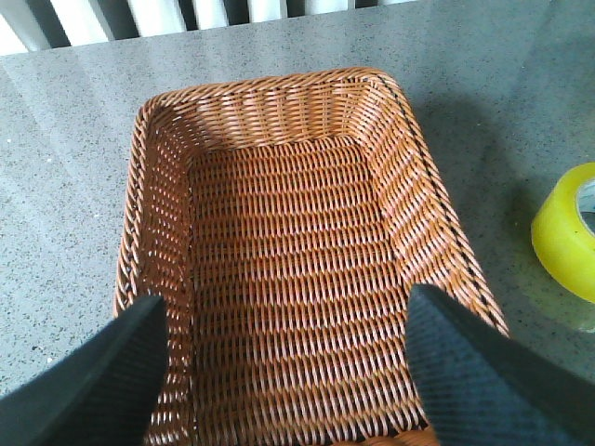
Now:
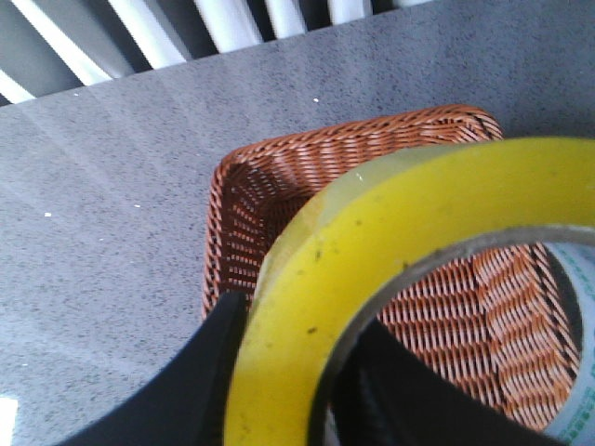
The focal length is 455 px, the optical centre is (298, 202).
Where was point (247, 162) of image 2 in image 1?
[172, 106]
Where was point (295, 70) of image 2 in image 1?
[217, 53]
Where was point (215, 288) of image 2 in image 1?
[138, 206]
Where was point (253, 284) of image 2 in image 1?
[175, 217]
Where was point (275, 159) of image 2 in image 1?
[200, 106]
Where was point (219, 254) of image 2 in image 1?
[143, 179]
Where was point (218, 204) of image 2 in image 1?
[142, 136]
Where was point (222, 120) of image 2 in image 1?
[145, 89]
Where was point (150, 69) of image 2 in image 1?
[68, 45]
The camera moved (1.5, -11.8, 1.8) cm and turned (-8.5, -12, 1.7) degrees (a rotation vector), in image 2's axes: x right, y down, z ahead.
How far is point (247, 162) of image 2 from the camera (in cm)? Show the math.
Same point in image 1: (172, 106)
Lens distortion: small
With the camera's turn undone = (172, 106) rotated by (8.5, 12, -1.7) degrees = (264, 40)
Disparity in y = 40 - 162 = -122 px
Pixels from centre = 40 - 202 = -162 px
Depth = (focal length · move down - pixels from centre · move ahead) / disparity = (455 · (-11.8) - (-162) · 1.8) / (-122) = (-5369 - (-291.6)) / (-122) = -5077.4 / (-122) = 41.6 cm
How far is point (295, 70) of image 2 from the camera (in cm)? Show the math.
Same point in image 1: (217, 53)
Lens distortion: small
With the camera's turn undone = (217, 53) rotated by (8.5, 12, -1.7) degrees = (306, -22)
Disparity in y = -22 - 70 = -92 px
Pixels from centre = -22 - 202 = -224 px
Depth = (focal length · move down - pixels from centre · move ahead) / disparity = (455 · (-11.8) - (-224) · 1.8) / (-92) = (-5369 - (-403.2)) / (-92) = -4965.8 / (-92) = 54.0 cm
